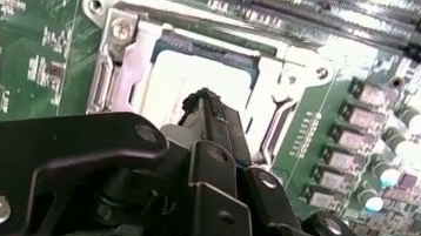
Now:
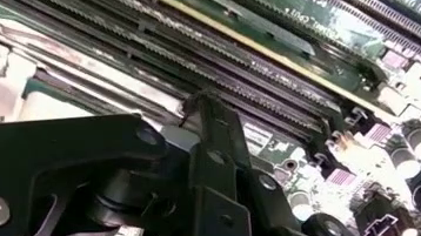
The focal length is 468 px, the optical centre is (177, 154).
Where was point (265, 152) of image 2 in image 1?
[371, 74]
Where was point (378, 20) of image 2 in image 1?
out of view
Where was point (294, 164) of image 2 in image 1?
[400, 82]
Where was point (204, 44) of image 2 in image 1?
out of view
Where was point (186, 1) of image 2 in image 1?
out of view
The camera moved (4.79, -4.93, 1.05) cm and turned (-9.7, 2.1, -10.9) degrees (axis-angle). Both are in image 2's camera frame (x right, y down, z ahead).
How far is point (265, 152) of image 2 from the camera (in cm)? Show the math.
Match in image 1: (371, 74)
Lens distortion: small
Corrected for the turn = (371, 74) rotated by (9.7, -2.1, 10.9) degrees = (377, 30)
Shift in y = 30 - 152 = -122 px
Pixels from centre = 30 - 154 = -124 px
Depth = (focal length * move down - pixels from centre * move ahead) / shift = (468 * (-4.93) - (-124) * 1.05) / (-122) = (-2307.24 - (-130.2)) / (-122) = -2177.04 / (-122) = 17.8 cm
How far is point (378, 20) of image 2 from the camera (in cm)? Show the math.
Match in image 1: out of view, so can't triangulate
Depth by eye: about 13.5 cm
